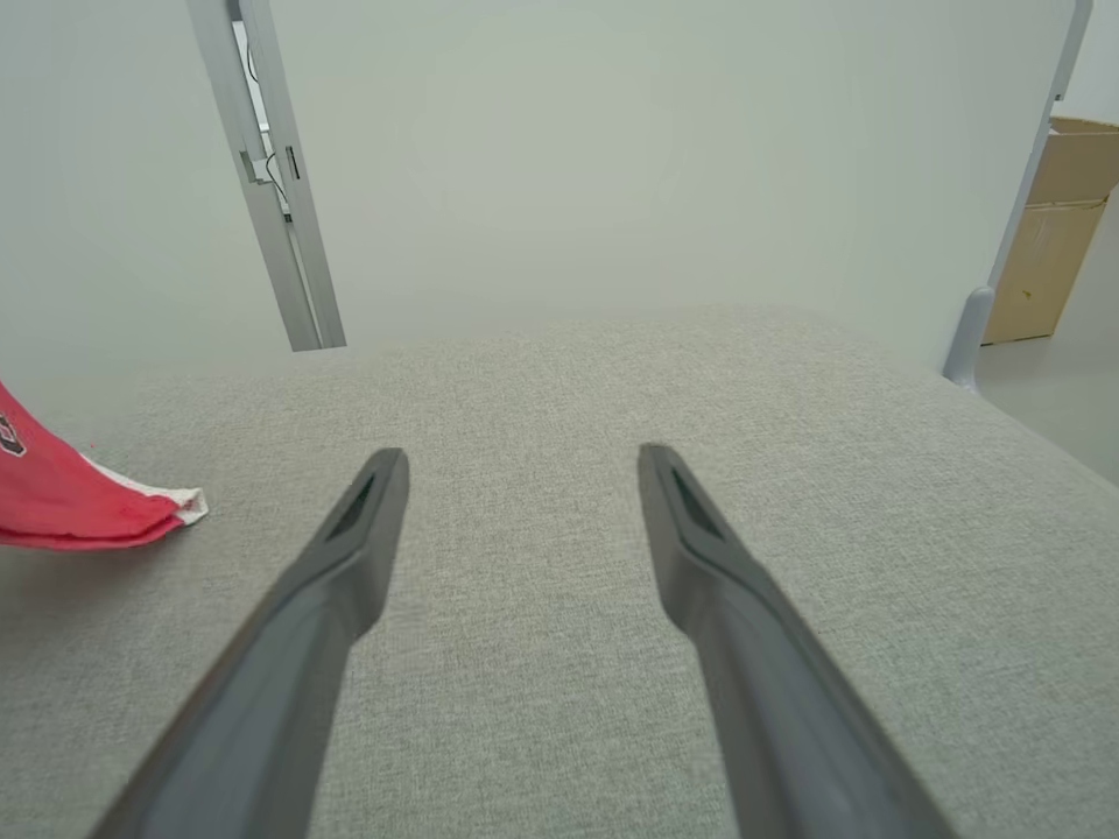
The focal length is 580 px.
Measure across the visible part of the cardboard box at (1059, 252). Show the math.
True span ≈ 46.1 cm
Edge pixels: (1032, 337), (1102, 124)
Span in pixels = √((1102 - 1032)² + (337 - 124)²) = 224 px
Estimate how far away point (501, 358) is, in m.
0.438
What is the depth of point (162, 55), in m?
0.611
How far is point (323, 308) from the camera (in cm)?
77.7
